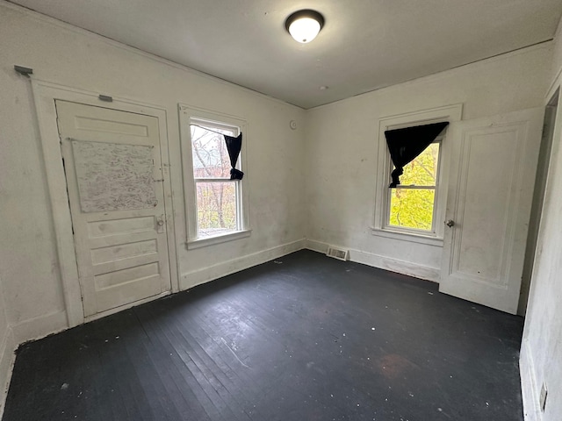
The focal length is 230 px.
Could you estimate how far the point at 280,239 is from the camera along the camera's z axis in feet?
13.9

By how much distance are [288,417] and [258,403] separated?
201 mm

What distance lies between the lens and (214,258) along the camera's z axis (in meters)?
3.26

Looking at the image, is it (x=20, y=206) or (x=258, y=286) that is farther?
(x=258, y=286)

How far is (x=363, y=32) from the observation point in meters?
2.12

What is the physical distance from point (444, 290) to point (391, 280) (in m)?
0.60

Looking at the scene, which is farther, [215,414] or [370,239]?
[370,239]

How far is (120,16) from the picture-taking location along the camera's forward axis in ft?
6.31

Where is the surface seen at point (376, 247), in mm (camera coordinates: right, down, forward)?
(1505, 589, 3689)

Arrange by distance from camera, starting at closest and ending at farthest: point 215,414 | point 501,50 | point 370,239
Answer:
point 215,414 < point 501,50 < point 370,239

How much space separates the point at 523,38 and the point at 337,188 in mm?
2600

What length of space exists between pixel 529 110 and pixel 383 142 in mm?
1506

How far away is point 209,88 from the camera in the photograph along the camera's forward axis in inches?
119

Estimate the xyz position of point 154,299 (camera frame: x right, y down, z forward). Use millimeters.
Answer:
(-1456, 1030, 2699)

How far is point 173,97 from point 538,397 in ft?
12.5

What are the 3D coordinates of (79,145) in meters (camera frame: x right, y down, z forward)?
(-1.85, -0.60, 2.15)

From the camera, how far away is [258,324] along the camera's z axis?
225 cm

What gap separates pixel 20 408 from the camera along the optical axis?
1425 millimetres

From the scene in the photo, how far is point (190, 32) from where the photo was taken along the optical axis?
211 centimetres

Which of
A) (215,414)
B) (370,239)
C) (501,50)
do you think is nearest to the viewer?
(215,414)

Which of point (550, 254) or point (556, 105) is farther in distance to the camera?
point (556, 105)

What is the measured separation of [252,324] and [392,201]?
2661 mm

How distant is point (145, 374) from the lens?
1677mm
